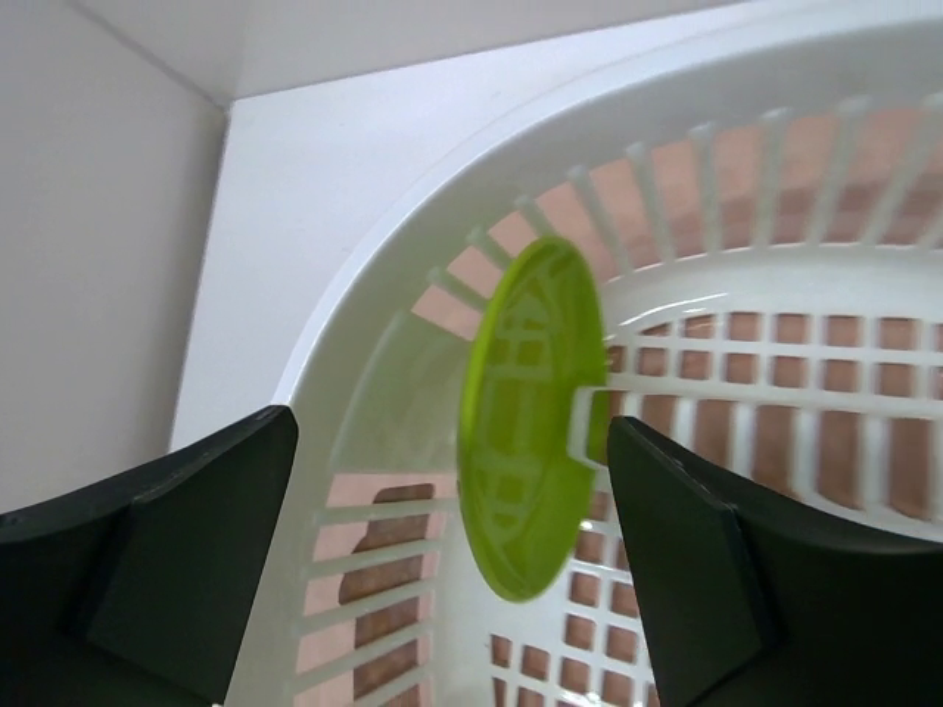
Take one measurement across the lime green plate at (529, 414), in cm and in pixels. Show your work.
Real size ≈ 14.1 cm
Opposite edges: (520, 603), (548, 234)
Size in the image = √((548 - 520)² + (603 - 234)²) = 370 px
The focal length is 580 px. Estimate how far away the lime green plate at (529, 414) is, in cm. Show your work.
Distance from the camera = focal length × real size / size in the image = 580 × 14.1 / 370 = 22.1 cm
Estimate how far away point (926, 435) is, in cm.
22.9
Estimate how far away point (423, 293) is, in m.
0.23
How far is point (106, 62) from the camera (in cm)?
42.4
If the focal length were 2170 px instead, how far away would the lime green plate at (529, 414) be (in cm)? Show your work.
Distance from the camera = focal length × real size / size in the image = 2170 × 14.1 / 370 = 82.7 cm
